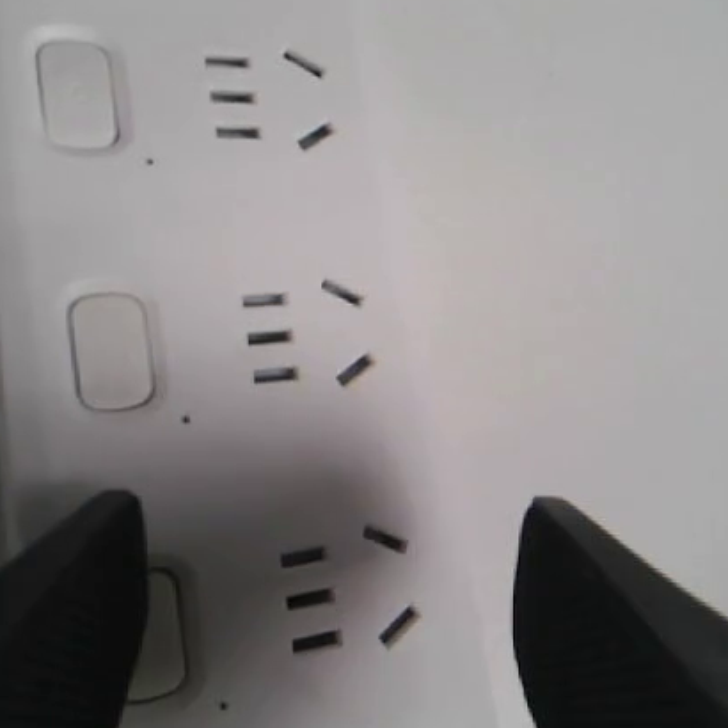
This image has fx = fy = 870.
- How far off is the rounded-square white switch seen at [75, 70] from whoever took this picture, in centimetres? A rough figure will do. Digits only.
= 13
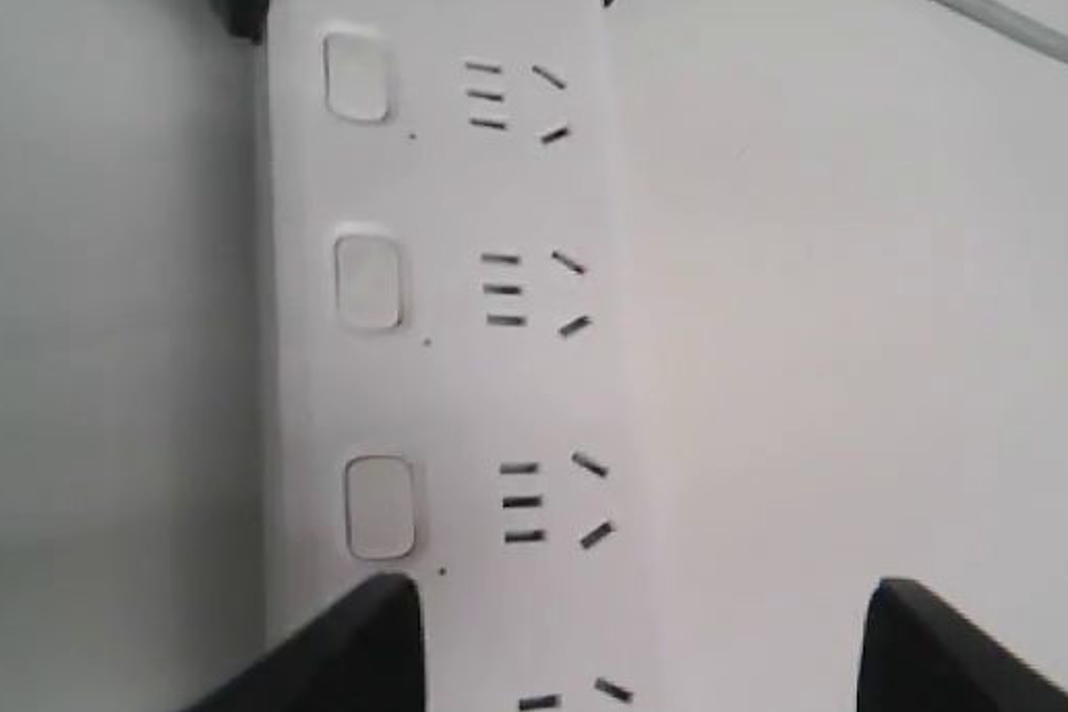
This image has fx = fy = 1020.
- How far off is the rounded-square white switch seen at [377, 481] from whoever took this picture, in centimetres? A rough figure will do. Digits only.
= 17
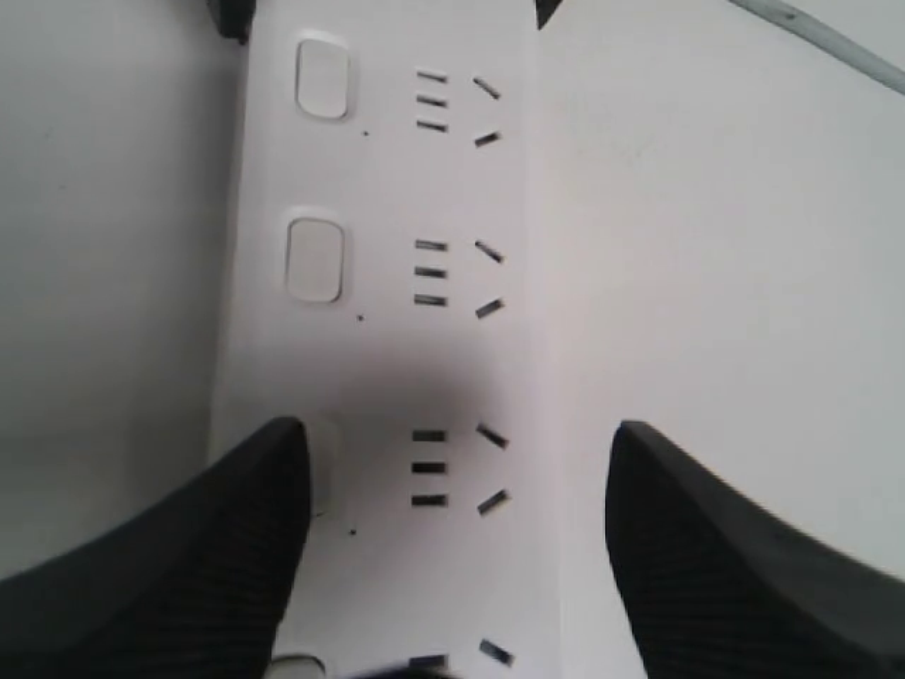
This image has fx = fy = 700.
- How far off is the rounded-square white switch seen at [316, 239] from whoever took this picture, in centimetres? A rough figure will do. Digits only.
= 14
